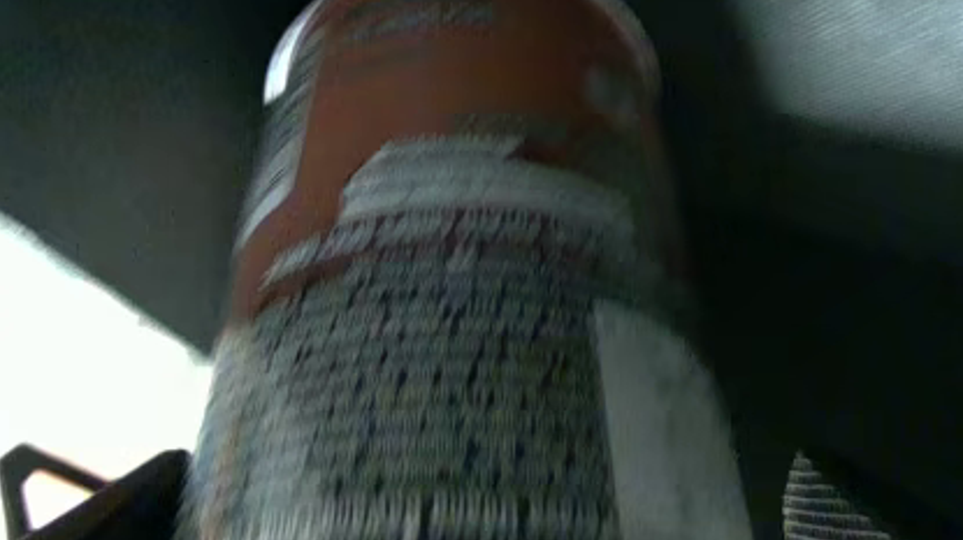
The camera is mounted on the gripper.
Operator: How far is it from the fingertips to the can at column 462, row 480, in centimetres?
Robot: 3.4 centimetres
